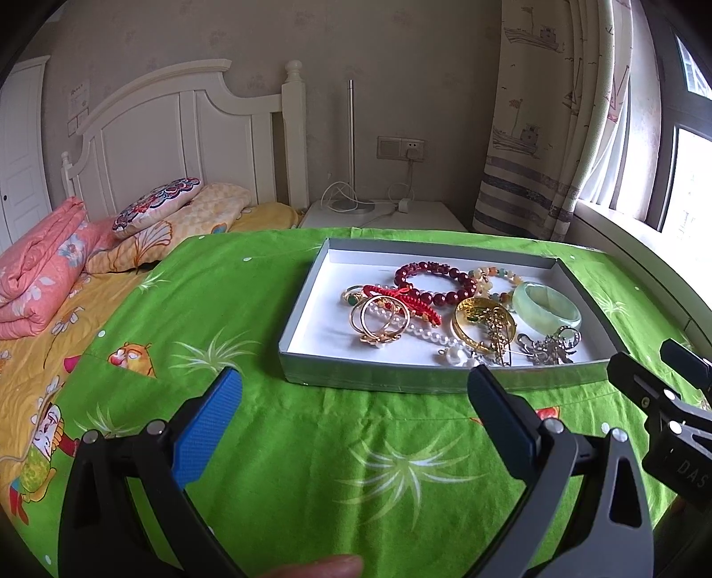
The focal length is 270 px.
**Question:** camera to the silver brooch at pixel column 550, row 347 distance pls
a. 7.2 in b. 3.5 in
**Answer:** a

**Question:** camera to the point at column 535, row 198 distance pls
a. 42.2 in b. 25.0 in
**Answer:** b

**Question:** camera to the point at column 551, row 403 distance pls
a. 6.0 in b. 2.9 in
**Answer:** a

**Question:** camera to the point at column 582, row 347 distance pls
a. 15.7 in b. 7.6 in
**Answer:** b

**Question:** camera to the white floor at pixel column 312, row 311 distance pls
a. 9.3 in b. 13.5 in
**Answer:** a

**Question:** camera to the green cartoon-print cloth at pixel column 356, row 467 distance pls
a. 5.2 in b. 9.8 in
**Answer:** a

